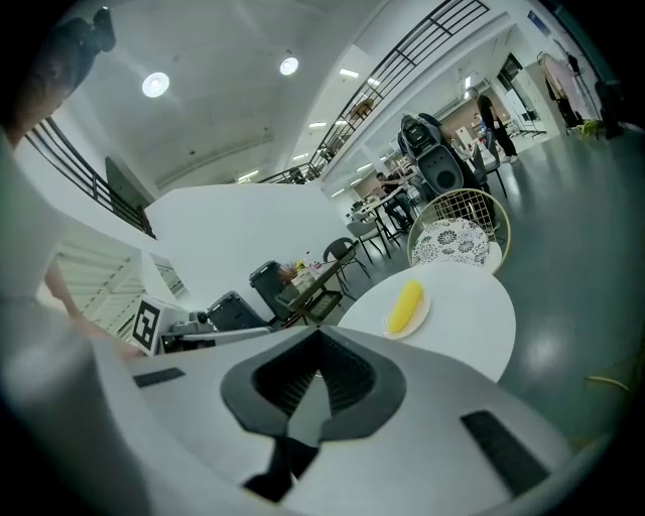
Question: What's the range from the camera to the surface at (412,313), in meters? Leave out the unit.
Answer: 0.34

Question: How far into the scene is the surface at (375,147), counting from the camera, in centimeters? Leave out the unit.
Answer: 401

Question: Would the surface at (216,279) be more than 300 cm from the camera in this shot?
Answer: No

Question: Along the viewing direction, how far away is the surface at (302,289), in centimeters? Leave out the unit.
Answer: 136

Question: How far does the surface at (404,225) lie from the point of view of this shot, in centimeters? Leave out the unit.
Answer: 281

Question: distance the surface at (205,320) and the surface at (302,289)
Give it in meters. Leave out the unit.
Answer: 1.19

